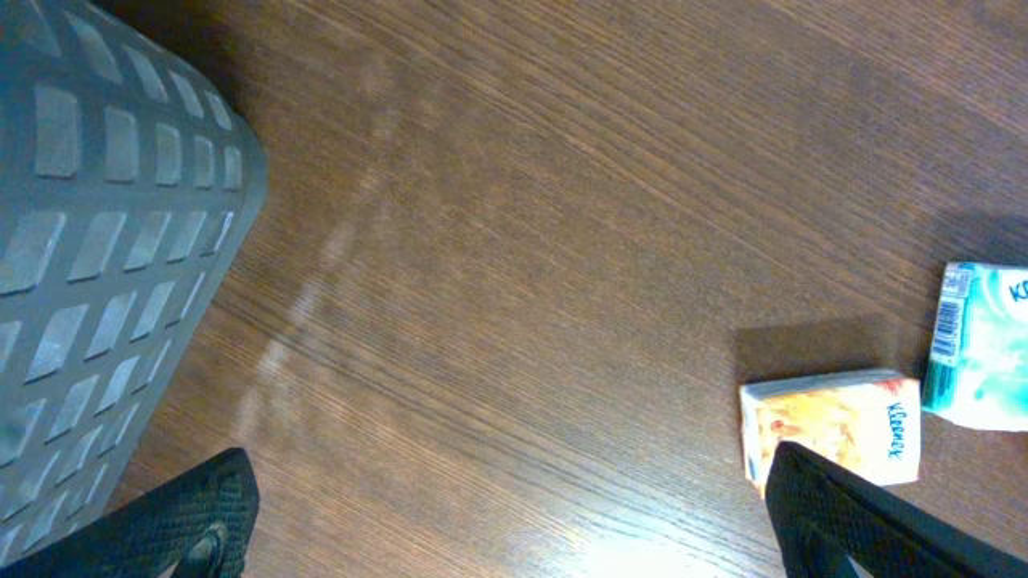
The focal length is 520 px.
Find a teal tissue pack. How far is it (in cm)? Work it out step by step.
Pixel: (975, 379)
Endpoints: (974, 264), (974, 427)
Span in the image = 427 - 264 = 163 px
Actual span ≈ 7.6 cm
Depth = focal length · actual span / span in the image = 520 · 7.6 / 163 = 24.2 cm
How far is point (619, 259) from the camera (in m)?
0.269
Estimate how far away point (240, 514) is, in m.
0.090
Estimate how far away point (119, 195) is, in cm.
15.6
